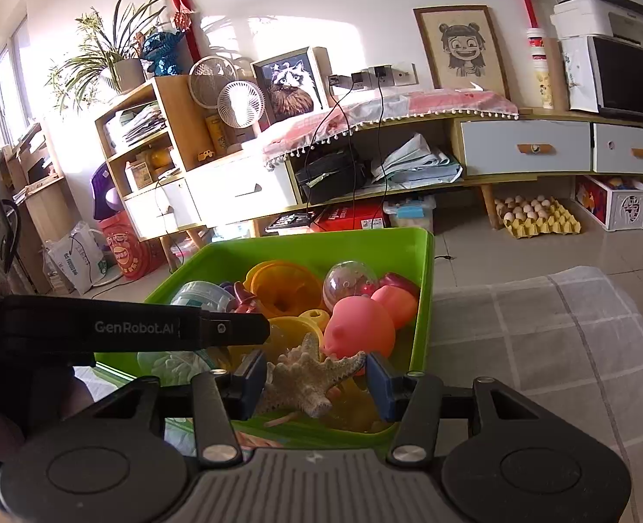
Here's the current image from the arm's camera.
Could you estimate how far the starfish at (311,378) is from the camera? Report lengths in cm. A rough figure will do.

I'd say 13cm.

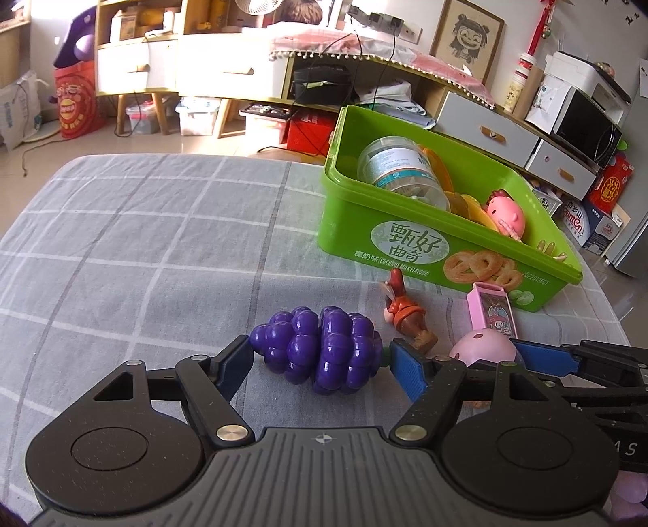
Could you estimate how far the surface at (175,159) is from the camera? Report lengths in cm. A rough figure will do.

I'd say 29cm.

